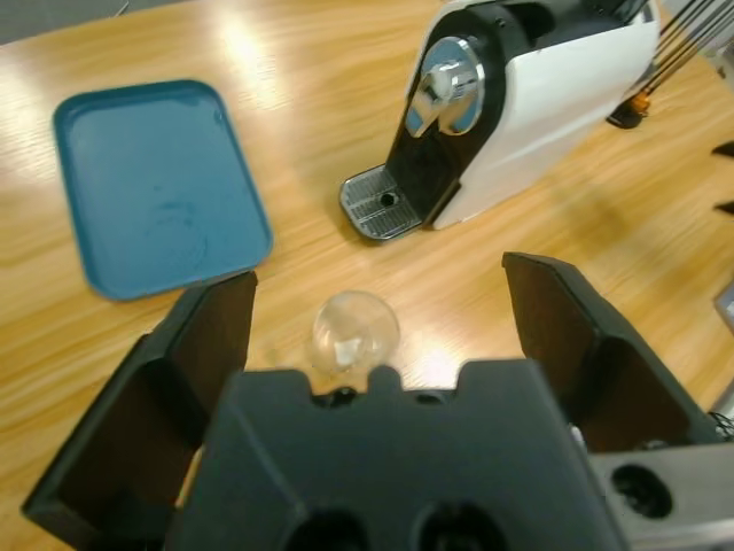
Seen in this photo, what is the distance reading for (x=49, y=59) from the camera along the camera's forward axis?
0.36 m

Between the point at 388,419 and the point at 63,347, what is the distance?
0.37m

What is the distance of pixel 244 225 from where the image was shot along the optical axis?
14.28 inches

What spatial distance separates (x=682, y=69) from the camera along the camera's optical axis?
672 mm

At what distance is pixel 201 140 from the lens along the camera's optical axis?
0.38 metres

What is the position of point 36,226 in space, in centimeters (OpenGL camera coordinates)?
(-32.0, 6.7, -31.5)

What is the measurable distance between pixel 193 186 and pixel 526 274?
36.7 cm

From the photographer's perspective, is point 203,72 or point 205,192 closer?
point 205,192

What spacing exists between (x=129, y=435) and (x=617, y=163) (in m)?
0.68

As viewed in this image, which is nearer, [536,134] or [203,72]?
[536,134]

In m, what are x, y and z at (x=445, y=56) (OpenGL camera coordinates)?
(0.051, 0.172, -0.243)

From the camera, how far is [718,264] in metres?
0.53

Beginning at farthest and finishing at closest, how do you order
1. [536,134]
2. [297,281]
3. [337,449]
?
1. [297,281]
2. [536,134]
3. [337,449]

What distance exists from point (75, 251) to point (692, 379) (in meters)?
0.74

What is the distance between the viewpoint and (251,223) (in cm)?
36.5

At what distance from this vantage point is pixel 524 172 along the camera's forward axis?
37.8 cm

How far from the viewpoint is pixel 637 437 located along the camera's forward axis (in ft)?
0.23

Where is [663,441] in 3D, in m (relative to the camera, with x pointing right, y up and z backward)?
(0.053, -0.026, -0.062)

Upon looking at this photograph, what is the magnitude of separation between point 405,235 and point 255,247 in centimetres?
17.1

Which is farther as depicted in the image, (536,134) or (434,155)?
(434,155)

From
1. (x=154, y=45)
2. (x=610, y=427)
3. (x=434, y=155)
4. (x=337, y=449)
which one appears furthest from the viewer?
(x=154, y=45)

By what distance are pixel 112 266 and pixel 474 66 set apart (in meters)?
0.35

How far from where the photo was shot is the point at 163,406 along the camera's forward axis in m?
0.08
